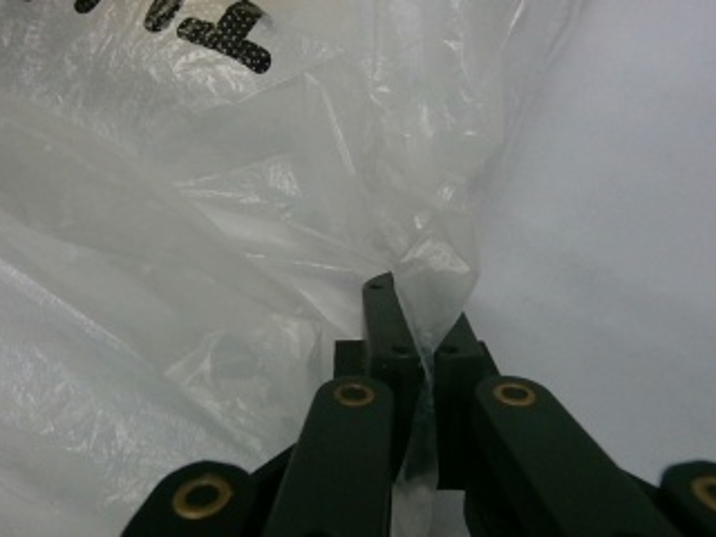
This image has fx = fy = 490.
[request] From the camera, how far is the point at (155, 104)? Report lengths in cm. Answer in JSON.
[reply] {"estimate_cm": 15.6}
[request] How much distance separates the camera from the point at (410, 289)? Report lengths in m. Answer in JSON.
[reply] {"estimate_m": 0.101}
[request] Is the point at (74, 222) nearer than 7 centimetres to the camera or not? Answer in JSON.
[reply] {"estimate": false}
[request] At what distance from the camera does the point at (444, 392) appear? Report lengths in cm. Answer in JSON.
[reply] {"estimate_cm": 7.8}
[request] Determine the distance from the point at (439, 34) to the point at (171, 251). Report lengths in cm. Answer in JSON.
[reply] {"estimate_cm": 10.2}
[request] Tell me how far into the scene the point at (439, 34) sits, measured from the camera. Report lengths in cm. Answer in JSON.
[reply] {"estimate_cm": 14.7}
